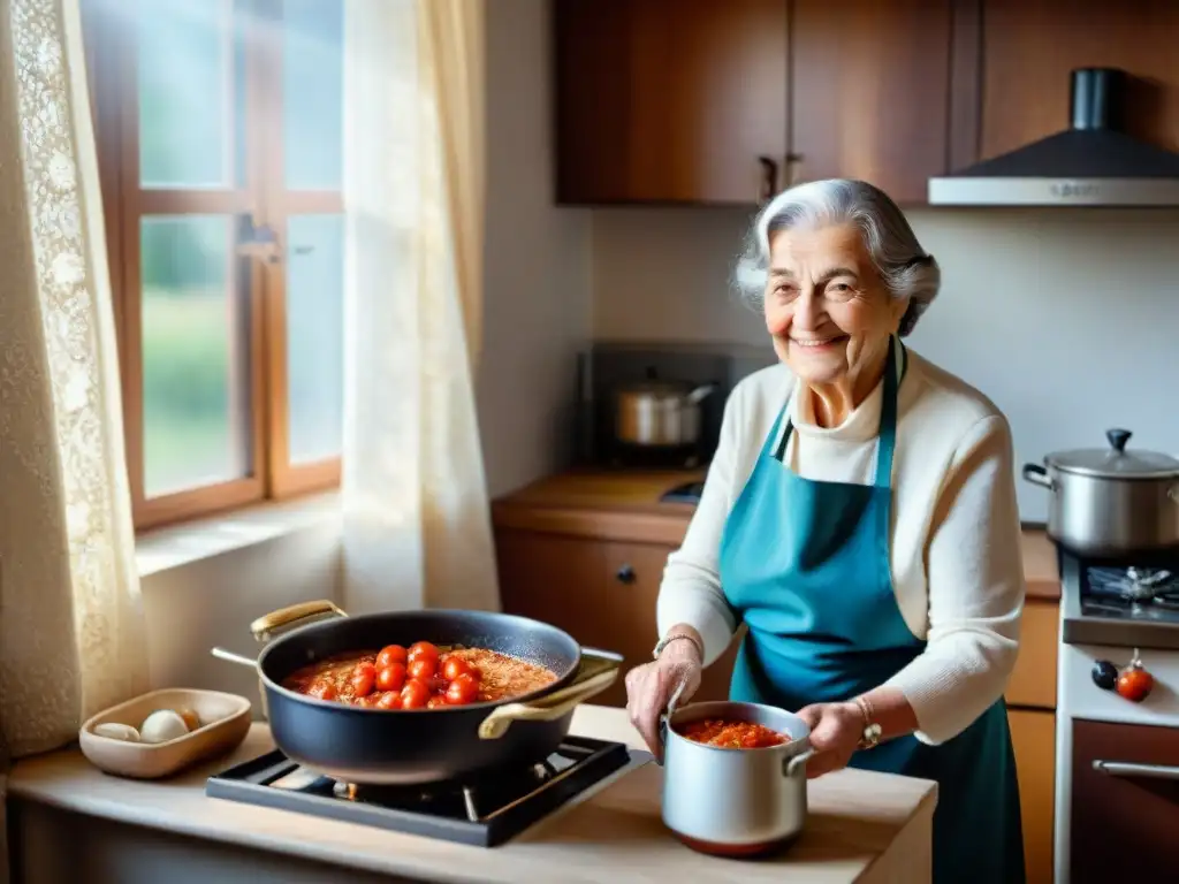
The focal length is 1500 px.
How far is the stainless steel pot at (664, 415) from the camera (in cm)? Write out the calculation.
Endpoints: (614, 415), (701, 418)
Physical span ≈ 20.6 cm
Span in the image = sqrt((701 - 614)^2 + (418 - 415)^2) = 87 px
Distance = focal length * physical span / span in the image = 1500 * 20.6 / 87 = 355.2 cm
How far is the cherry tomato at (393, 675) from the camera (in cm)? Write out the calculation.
Endpoints: (376, 677), (408, 677)
Physical span ≈ 3.6 cm
Span in the image = 408 - 376 = 32 px
Distance = focal length * physical span / span in the image = 1500 * 3.6 / 32 = 168.8 cm
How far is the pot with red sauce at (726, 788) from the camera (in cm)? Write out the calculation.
Endpoints: (735, 701), (735, 856)
Physical span ≈ 15.8 cm
Span in the image = 856 - 701 = 155 px
Distance = focal length * physical span / span in the image = 1500 * 15.8 / 155 = 152.9 cm
